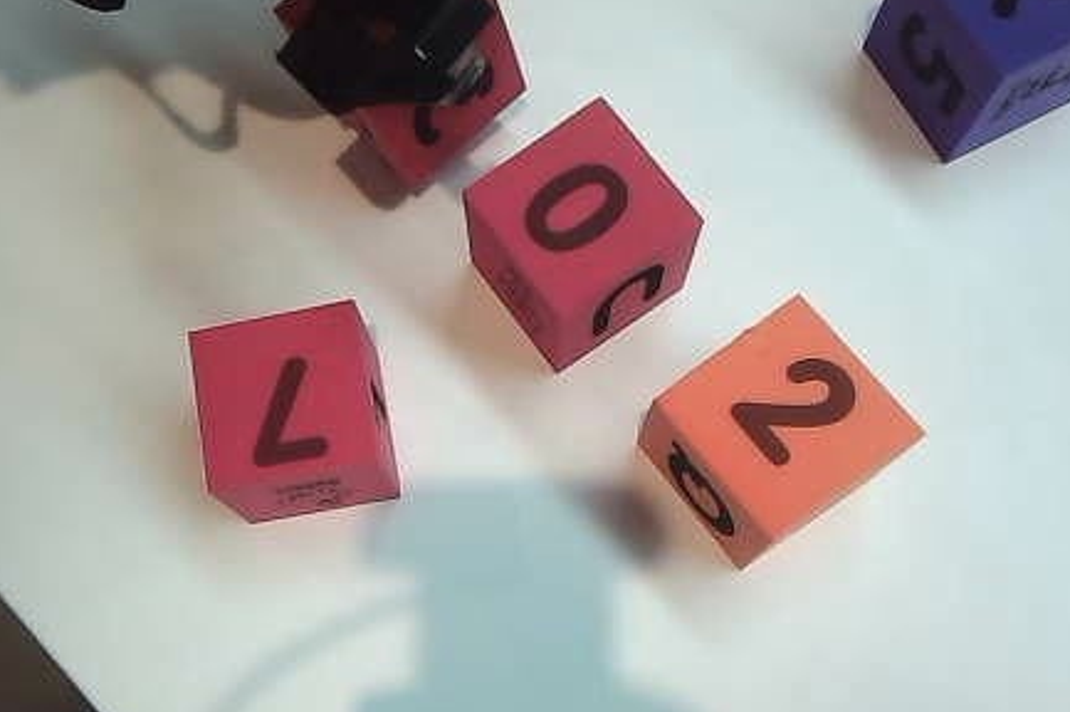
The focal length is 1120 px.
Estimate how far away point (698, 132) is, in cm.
38.1
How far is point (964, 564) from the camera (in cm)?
33.7
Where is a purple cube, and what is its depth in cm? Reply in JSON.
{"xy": [1004, 13], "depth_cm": 32.4}
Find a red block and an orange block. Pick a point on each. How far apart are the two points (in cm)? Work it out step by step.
Red block: pixel (581, 228), depth ≈ 32.4 cm
Orange block: pixel (779, 421), depth ≈ 30.4 cm
Offset across the image ≈ 7.5 cm
Depth offset = 32.4 − 30.4 = 2.0 cm
Distance = √(offset across the image² + depth offset²) = √(7.5² + 2.0²) = 7.8 cm
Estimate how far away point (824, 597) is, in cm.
34.0
